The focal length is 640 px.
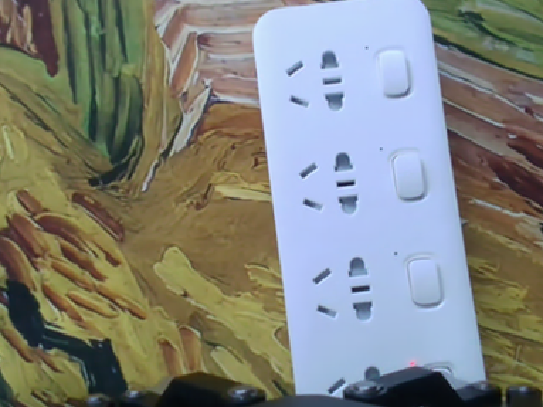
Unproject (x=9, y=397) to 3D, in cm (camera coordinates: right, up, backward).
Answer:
(-10.8, -8.0, -27.4)

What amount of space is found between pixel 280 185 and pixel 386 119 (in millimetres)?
49

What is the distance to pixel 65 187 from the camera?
0.282 metres

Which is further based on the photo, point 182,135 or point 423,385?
point 182,135

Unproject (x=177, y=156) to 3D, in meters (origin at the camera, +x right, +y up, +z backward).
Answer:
(-0.040, 0.020, -0.281)

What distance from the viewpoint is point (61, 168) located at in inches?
11.16

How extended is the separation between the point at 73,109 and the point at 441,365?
0.615 feet

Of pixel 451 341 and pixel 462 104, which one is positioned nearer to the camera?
pixel 451 341

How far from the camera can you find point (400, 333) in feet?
0.789

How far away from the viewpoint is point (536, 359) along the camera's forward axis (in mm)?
265

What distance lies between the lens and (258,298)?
273 mm

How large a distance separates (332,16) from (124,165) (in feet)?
0.358

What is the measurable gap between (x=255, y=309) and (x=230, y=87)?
0.097m

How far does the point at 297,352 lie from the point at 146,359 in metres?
0.069

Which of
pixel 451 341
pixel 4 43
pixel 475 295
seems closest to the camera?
pixel 451 341

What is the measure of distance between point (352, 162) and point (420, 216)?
0.034 m

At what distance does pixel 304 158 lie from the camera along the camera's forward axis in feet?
0.813

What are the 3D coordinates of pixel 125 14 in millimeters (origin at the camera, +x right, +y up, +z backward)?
(-64, 83, -288)

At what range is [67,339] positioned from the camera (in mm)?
275

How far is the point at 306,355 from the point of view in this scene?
241mm

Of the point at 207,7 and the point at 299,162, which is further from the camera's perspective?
the point at 207,7

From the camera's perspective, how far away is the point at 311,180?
0.247 metres

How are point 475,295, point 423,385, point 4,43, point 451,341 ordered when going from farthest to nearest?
point 4,43
point 475,295
point 451,341
point 423,385
